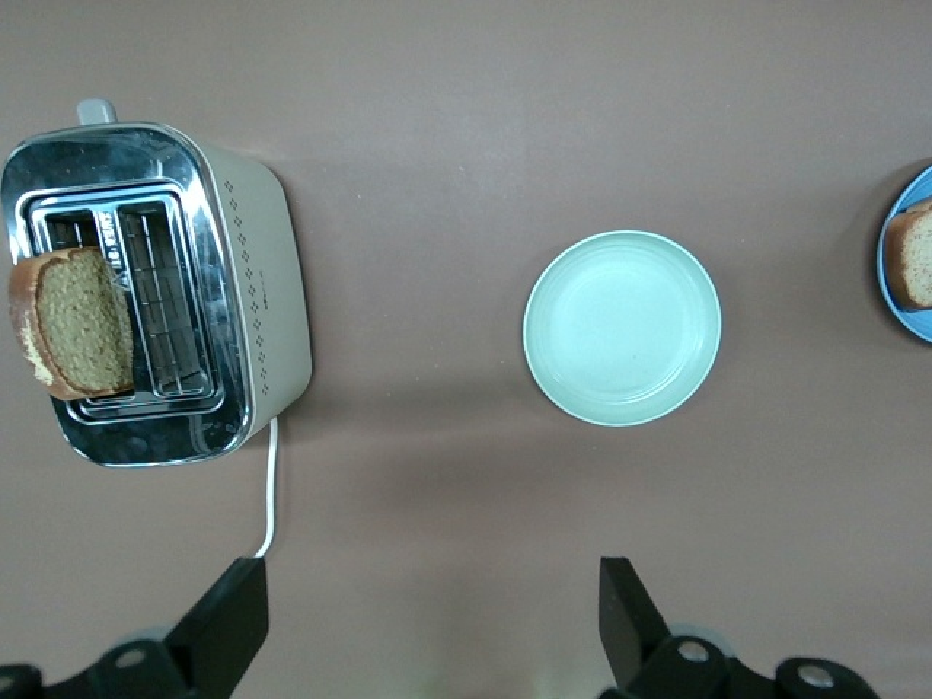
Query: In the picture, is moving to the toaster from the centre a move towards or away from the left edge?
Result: Towards
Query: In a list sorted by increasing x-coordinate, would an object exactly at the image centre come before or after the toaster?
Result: After
